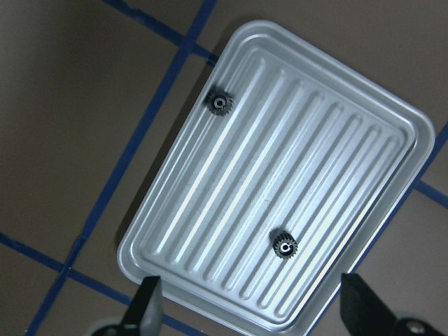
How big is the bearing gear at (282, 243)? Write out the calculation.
True size ≈ 2.3 cm
Edges: (275, 237), (293, 254)
Apparent size = √((293 − 275)² + (254 − 237)²) = 25 px
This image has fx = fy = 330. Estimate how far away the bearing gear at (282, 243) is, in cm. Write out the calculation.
Distance = focal length × true size ÷ apparent size = 330 × 2.3 ÷ 25 = 30.4 cm
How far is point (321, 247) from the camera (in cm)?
31.1
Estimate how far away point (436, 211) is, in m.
0.305
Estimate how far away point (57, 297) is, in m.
0.320
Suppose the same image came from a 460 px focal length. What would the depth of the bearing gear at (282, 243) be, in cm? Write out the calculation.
Distance = focal length × true size ÷ apparent size = 460 × 2.3 ÷ 25 = 42.3 cm
